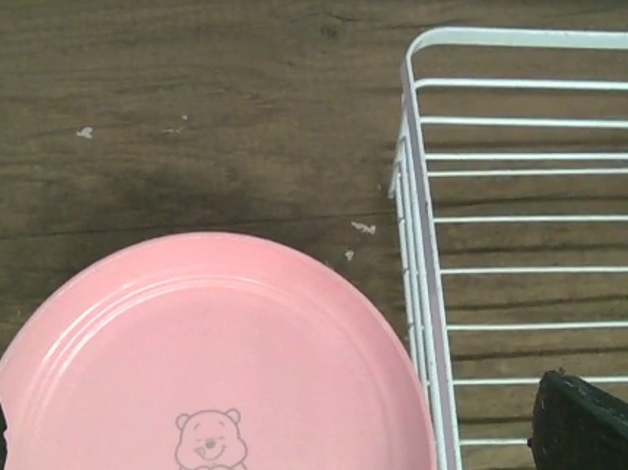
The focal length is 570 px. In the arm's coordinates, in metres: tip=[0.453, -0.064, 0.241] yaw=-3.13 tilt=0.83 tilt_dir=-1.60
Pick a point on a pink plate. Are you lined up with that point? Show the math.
Pink plate: at (208, 393)
Going straight down, the gripper lands at: (254, 434)
Offset right in the picture ~ -0.022 m
Offset up in the picture ~ 0.018 m
Picture right, in the arm's axes = (cos(yaw), sin(yaw)) = (cos(-3.13), sin(-3.13)) = (-1.000, -0.012)
Picture up, in the arm's axes = (-sin(yaw), cos(yaw)) = (0.012, -1.000)
Move = offset right * picture right + offset up * picture up = -0.022 * (-1.000, -0.012) + 0.018 * (0.012, -1.000) = (0.022, -0.018) m
New position = tip + move = (0.453, -0.064) + (0.022, -0.018) = (0.475, -0.082) m
Distance to move = sqrt(0.022**2 + (-0.018)**2) = 0.028 m
Lined up (within 0.02 m)? 0.028 >= 0.02, so no
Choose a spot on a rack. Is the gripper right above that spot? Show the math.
Rack: at (598, 130)
Going straight down, the gripper lands at: (254, 434)
Offset right in the picture ~ 0.229 m
Offset up in the picture ~ 0.184 m
Picture right, in the arm's axes = (cos(yaw), sin(yaw)) = (cos(-3.13), sin(-3.13)) = (-1.000, -0.012)
Picture up, in the arm's axes = (-sin(yaw), cos(yaw)) = (0.012, -1.000)
Move = offset right * picture right + offset up * picture up = 0.229 * (-1.000, -0.012) + 0.184 * (0.012, -1.000) = (-0.227, -0.187) m
New position = tip + move = (0.453, -0.064) + (-0.227, -0.187) = (0.226, -0.251) m
Distance to move = sqrt((-0.227)**2 + (-0.187)**2) = 0.294 m
Lined up (within 0.02 m)? 0.294 >= 0.02, so no
